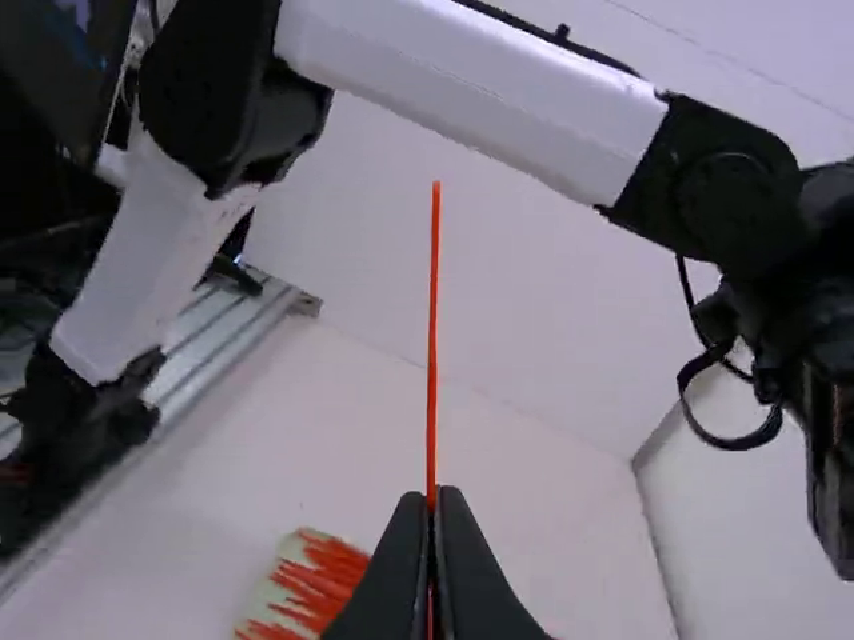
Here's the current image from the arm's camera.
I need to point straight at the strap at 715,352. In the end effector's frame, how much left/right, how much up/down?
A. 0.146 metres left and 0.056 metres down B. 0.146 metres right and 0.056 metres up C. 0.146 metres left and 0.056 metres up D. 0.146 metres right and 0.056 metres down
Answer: D
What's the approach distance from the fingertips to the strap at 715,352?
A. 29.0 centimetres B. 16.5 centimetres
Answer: B
